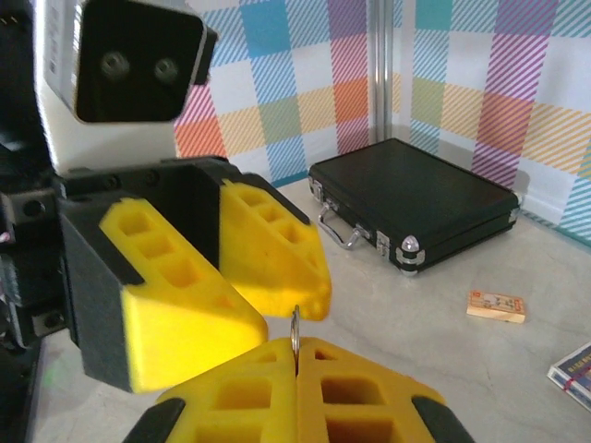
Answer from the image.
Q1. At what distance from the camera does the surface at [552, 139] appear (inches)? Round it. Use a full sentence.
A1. The z-distance from the camera to the surface at [552, 139] is 21 in.

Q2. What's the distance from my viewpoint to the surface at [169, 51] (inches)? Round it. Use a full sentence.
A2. In camera coordinates, the surface at [169, 51] has a depth of 5 in.

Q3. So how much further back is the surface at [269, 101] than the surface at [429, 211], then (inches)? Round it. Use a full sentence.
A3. With the surface at [429, 211] set to zero depth, the surface at [269, 101] sits at 9 in.

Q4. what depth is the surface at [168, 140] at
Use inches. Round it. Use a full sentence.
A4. The distance from the camera to the surface at [168, 140] is 6 in.

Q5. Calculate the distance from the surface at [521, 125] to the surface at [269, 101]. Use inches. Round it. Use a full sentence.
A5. Going straight from the surface at [521, 125] to the surface at [269, 101] covers 18 in.

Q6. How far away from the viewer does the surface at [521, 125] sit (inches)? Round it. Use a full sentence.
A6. Relative to the camera, the surface at [521, 125] sits at a depth of 22 in.

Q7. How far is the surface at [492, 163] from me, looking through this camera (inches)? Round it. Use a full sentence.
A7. The camera sees the surface at [492, 163] at a depth of 25 in.

